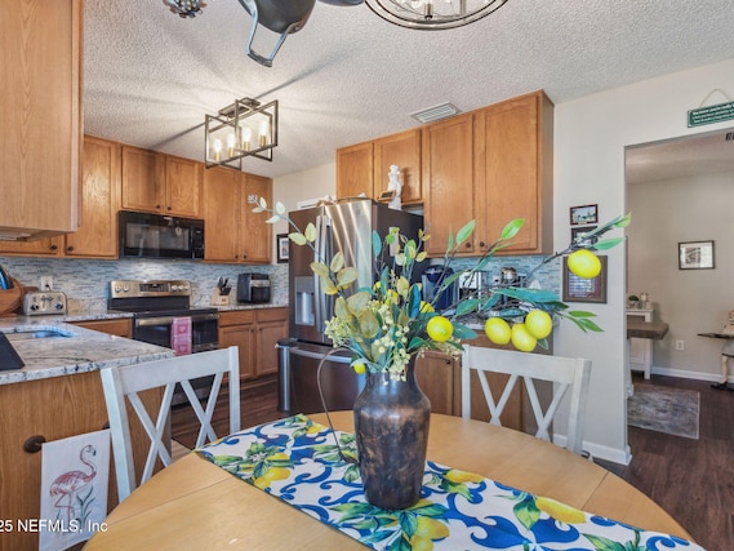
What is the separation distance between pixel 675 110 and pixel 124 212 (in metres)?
4.20

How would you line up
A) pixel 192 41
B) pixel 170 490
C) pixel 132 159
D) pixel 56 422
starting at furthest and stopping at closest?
pixel 132 159 > pixel 192 41 > pixel 56 422 > pixel 170 490

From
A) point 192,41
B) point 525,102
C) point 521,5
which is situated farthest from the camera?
point 525,102

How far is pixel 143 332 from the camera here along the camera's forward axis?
342cm

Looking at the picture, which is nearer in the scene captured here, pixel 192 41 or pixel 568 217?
pixel 192 41

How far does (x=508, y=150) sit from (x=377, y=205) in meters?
0.96

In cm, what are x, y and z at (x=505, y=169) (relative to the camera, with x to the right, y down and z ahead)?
(94, -72, 270)

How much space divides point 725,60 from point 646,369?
3.56 meters

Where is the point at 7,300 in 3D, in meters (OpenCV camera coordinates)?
(-2.74, 0.19, 3.14)

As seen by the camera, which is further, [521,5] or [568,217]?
[568,217]

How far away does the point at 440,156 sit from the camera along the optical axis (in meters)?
3.05

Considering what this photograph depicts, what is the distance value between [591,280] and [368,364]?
2.30 m

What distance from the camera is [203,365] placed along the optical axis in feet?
4.35

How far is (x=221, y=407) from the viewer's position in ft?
11.5

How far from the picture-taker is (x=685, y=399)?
3.72m

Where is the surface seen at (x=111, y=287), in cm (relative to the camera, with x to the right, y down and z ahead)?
(-234, 11, 376)

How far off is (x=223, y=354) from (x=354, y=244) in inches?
63.8

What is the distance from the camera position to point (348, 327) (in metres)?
0.76

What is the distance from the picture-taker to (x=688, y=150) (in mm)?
3676

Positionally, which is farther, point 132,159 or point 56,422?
point 132,159

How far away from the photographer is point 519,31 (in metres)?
1.92

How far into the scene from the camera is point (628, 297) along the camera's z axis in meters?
4.97

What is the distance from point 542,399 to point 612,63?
204cm
